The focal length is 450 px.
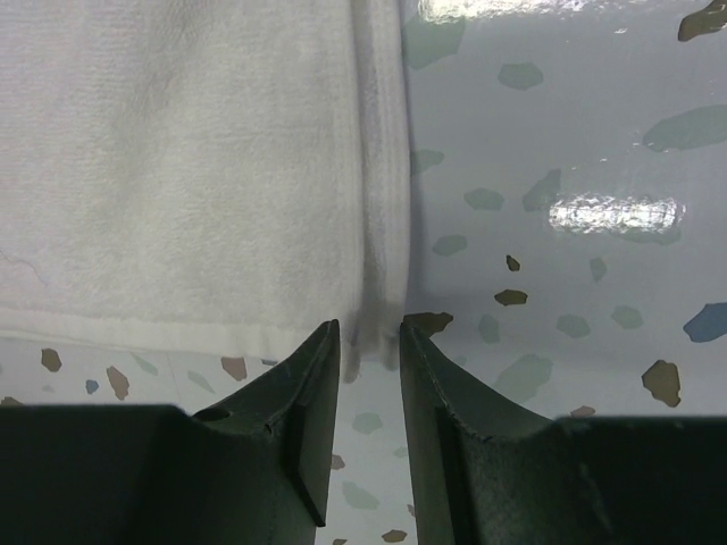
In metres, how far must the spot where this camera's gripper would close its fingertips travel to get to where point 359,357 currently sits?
0.028

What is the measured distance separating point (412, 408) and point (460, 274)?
0.186 feet

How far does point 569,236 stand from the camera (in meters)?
0.136

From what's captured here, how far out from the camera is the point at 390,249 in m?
0.152

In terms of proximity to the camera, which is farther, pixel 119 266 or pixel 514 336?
pixel 119 266

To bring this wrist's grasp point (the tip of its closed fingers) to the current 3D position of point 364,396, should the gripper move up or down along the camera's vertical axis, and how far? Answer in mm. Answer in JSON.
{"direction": "down", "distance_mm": 30}

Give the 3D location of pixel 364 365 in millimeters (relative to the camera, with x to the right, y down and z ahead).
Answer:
(-3, 34, 176)

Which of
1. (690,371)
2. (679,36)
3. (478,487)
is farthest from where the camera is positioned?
(690,371)

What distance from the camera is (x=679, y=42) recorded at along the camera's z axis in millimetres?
110

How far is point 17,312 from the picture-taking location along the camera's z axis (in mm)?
207

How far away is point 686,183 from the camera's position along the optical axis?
12.3 centimetres

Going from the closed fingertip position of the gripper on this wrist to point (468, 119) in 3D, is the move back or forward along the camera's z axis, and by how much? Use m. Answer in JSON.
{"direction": "back", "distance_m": 0.020}

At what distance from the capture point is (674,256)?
5.17 inches

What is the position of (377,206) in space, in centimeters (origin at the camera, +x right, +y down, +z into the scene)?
(0.2, -2.4, 14.7)

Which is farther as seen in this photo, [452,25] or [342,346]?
[342,346]

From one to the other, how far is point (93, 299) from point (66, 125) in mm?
72

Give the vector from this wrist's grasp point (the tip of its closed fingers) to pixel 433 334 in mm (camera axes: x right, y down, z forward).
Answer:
(23, 2, 13)

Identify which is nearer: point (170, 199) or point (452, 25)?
point (452, 25)

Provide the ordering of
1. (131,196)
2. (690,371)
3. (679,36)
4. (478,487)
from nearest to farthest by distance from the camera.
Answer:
(478,487) → (679,36) → (690,371) → (131,196)

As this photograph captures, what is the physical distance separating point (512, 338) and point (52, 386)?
0.765ft

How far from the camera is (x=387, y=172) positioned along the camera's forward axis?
141mm

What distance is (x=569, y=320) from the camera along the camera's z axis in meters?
0.148

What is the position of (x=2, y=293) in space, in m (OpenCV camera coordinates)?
(-0.170, 0.006, 0.203)

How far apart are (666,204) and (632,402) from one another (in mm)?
71

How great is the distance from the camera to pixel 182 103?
0.487 ft

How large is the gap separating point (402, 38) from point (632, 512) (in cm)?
12.8

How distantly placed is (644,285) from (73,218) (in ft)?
0.684
